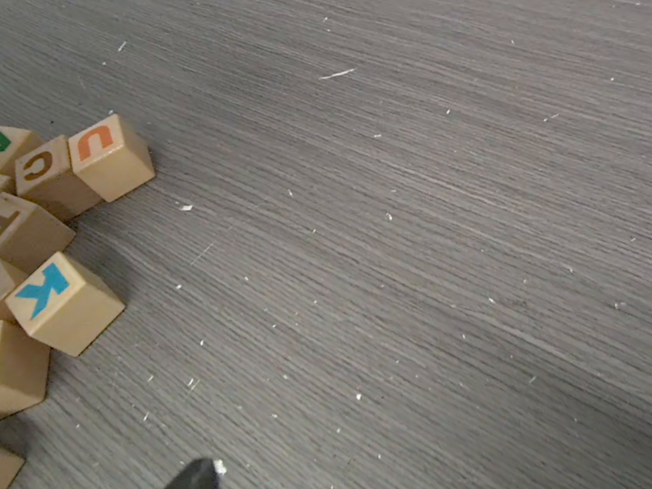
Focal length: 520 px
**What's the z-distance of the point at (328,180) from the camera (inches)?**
11.6 inches

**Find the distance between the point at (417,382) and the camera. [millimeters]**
221 millimeters

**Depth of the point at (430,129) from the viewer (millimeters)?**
283 millimeters

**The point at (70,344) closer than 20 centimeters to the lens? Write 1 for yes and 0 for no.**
0

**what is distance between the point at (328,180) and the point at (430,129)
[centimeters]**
6.2 centimeters

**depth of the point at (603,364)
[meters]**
0.192 meters

